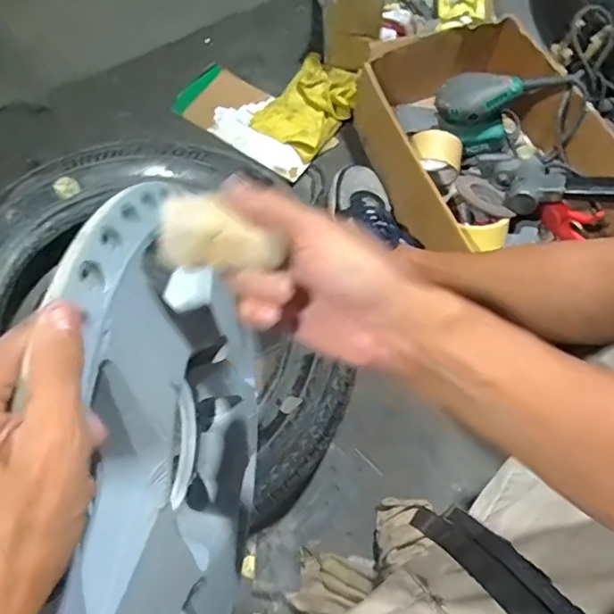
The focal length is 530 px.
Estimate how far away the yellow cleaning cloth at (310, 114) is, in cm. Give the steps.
Edges: (343, 69), (279, 141)
True size ~ 16.3 cm
Apparent size = sqrt((343 - 279)**2 + (141 - 69)**2) = 96 px
Depth = focal length * true size / apparent size = 530 * 16.3 / 96 = 90.0 cm
